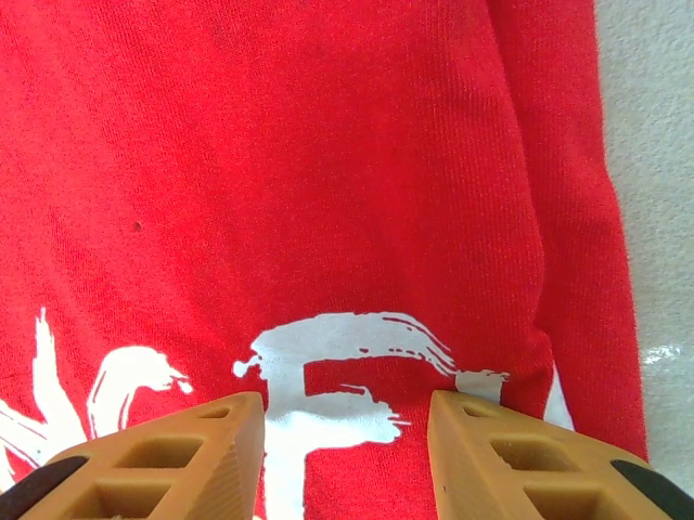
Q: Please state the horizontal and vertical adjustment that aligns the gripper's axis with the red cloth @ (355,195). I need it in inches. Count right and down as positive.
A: (0.0, -1.8)
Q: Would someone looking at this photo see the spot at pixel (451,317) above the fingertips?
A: yes
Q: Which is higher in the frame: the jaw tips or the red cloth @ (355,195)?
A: the red cloth @ (355,195)
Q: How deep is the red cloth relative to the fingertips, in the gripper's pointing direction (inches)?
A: 0.5
